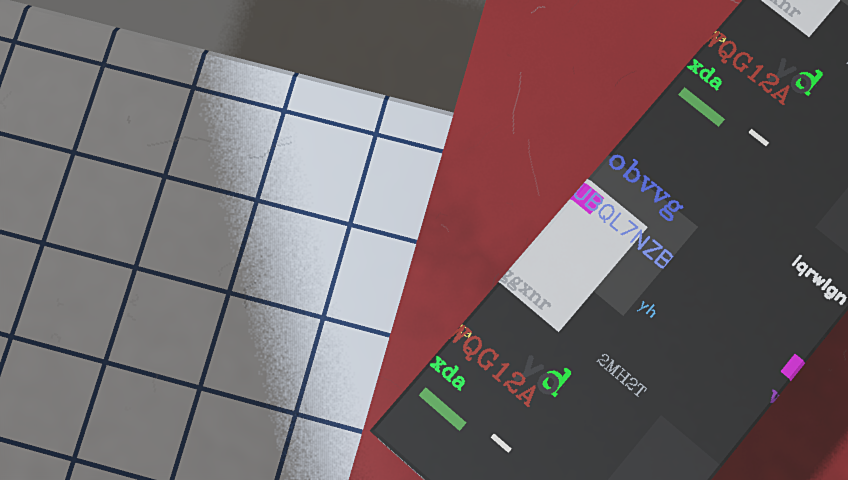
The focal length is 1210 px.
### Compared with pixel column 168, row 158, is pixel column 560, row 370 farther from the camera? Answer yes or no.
no

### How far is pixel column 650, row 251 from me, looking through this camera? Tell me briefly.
Roughly 27.5 cm from the viewpoint.

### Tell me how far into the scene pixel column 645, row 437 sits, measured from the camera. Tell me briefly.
Pixel column 645, row 437 sits about 26.7 cm away.

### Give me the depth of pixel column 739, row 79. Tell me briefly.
Approximately 28.4 cm.

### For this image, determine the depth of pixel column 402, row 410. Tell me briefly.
Maybe 26.9 cm.

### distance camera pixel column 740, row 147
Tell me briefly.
It's 28.0 cm away.

